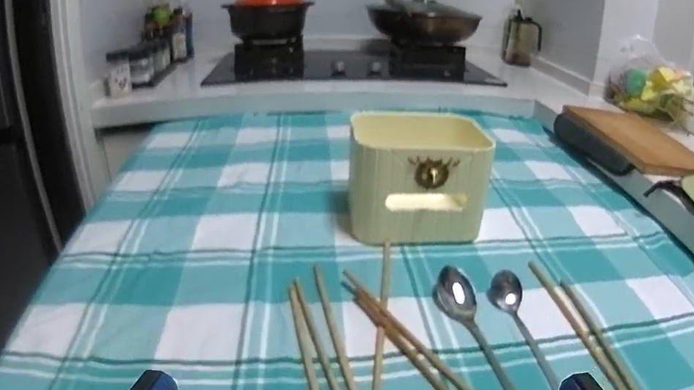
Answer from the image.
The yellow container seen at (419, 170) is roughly 16.0cm across.
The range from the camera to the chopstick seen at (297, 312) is 43.1cm.
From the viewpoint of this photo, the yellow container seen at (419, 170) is 48.7cm away.
